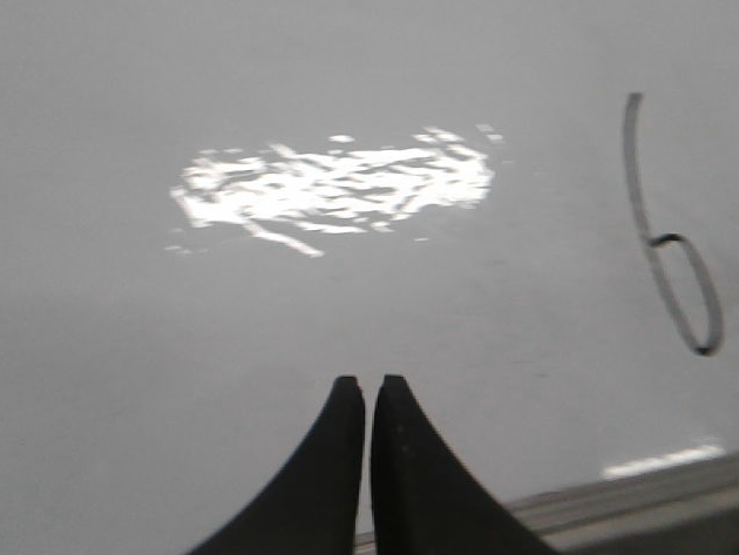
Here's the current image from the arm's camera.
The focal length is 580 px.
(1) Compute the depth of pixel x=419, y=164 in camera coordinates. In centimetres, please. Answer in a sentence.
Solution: From the lens, pixel x=419, y=164 is about 22.9cm away.
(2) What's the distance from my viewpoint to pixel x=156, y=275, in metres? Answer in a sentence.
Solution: Pixel x=156, y=275 lies at roughly 0.189m from the camera.
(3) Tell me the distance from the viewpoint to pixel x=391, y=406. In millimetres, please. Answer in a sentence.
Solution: Pixel x=391, y=406 appears at a camera distance of 98mm.
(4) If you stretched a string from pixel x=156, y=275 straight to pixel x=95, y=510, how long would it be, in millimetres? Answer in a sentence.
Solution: Pixel x=156, y=275 and pixel x=95, y=510 sit about 70mm from each other.
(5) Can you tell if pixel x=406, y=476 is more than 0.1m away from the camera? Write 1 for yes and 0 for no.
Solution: 0
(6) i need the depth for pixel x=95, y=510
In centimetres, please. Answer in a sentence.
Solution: The distance between the lens and pixel x=95, y=510 is 16.6cm.
